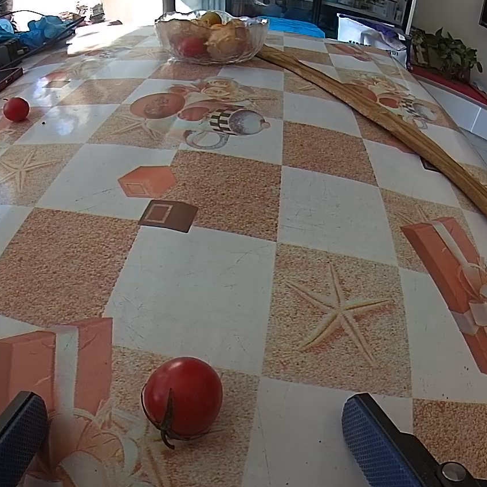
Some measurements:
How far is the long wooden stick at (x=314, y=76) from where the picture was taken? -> ~11.1 inches
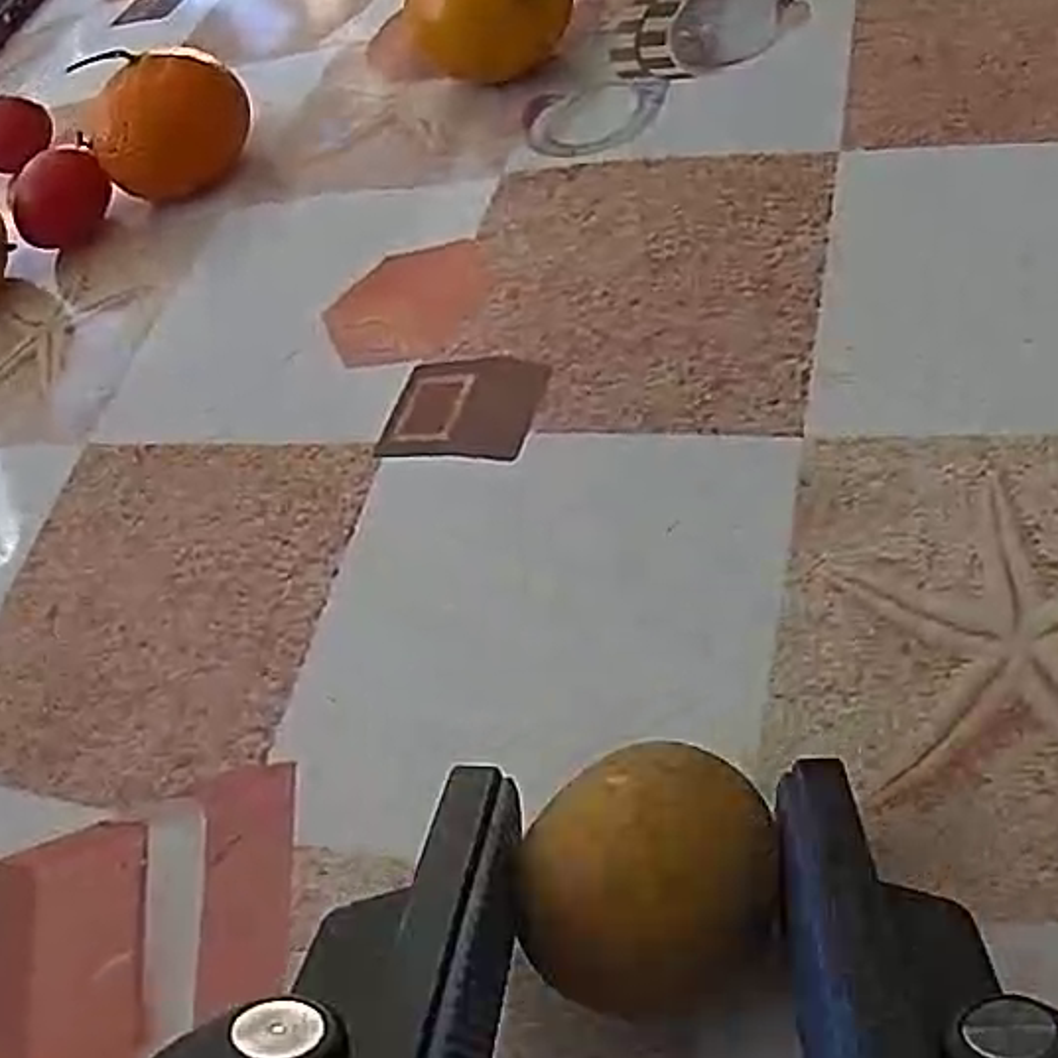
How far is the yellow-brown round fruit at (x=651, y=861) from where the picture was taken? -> ~4.1 inches
